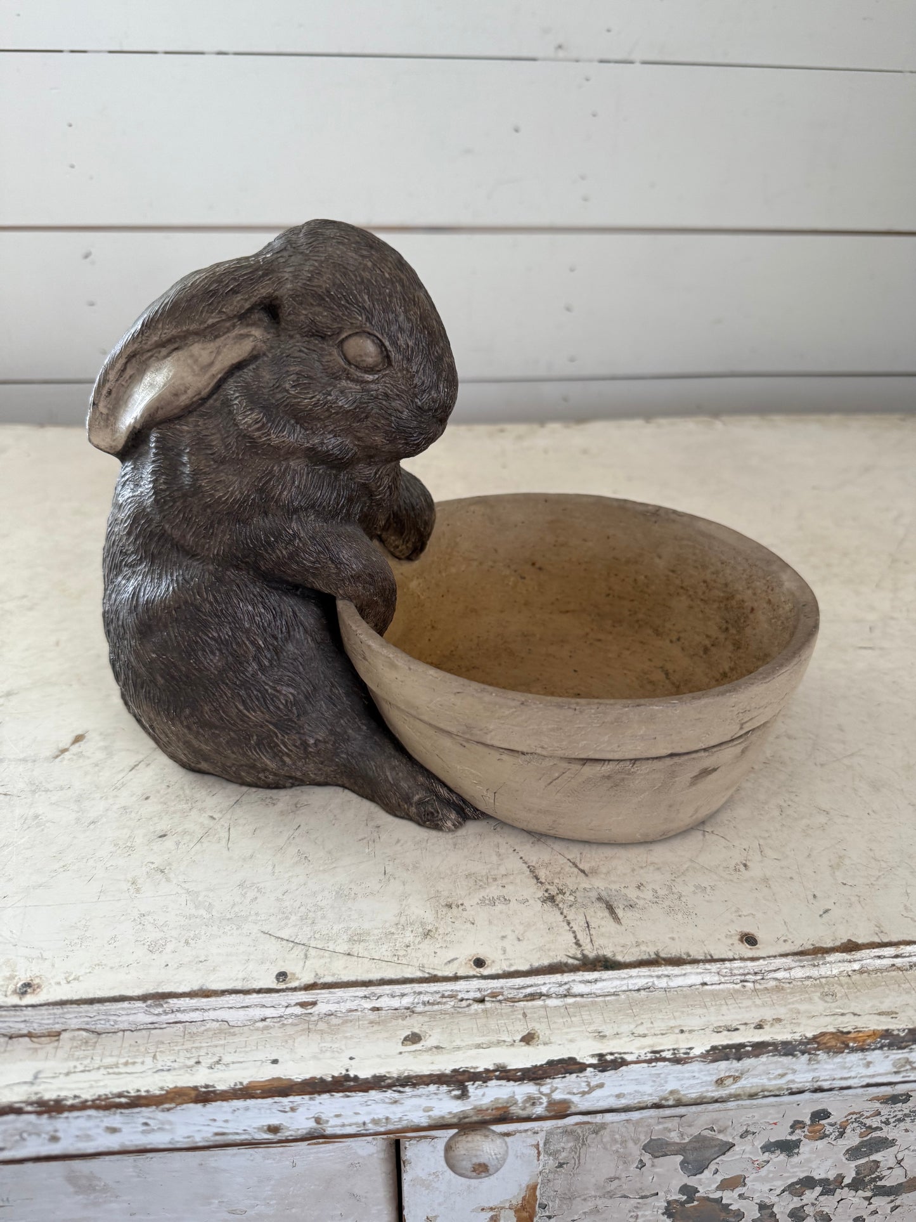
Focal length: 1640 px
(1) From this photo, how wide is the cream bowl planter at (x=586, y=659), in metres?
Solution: Looks like 0.188 metres.
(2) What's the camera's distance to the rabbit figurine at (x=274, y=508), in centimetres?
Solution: I'd say 60.5 centimetres.
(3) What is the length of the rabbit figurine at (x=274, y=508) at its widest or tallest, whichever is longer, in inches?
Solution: I'd put the rabbit figurine at (x=274, y=508) at 8.1 inches.
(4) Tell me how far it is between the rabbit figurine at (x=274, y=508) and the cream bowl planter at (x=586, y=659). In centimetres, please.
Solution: Approximately 17.6 centimetres.
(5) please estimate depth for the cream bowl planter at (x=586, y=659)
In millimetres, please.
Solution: Depth: 716 millimetres.
